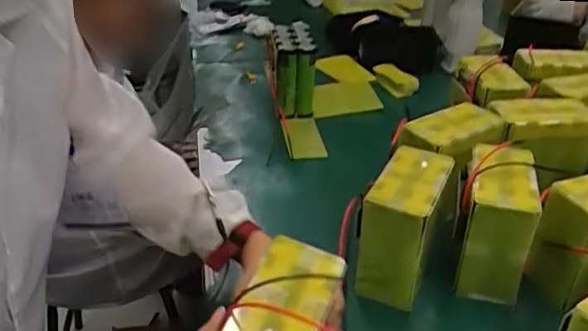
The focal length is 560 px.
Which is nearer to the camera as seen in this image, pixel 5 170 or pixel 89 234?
pixel 5 170

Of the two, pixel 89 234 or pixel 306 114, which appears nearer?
pixel 89 234

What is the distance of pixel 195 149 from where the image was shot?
95.2 cm

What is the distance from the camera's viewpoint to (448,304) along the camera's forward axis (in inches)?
27.64

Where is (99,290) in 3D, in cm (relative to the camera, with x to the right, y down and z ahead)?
(-35.1, 22.5, 101.1)

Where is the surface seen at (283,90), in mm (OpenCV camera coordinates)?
(-20, -144, 1079)

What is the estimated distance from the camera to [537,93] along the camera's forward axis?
35.33 inches

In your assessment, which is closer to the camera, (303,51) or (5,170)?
(5,170)

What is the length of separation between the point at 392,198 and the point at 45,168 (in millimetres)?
371

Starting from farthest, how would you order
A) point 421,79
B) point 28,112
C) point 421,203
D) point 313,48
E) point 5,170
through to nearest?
point 421,79
point 313,48
point 421,203
point 28,112
point 5,170

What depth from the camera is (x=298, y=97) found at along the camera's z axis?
3.613 feet

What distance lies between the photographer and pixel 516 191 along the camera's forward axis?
2.105ft

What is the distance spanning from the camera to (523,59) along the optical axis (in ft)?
3.31

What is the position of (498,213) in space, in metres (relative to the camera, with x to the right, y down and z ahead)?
(0.229, 0.053, 0.626)

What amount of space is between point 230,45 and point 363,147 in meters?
0.54

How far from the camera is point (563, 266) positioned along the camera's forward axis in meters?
0.66

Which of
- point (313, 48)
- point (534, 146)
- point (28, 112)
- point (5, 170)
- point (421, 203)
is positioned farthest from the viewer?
point (313, 48)

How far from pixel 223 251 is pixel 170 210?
0.08 meters

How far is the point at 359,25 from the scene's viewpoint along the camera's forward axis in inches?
53.82

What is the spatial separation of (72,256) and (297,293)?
636 mm

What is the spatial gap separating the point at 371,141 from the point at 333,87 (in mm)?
194

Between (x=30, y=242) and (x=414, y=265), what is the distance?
0.41 metres

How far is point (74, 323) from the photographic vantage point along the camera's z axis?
5.012ft
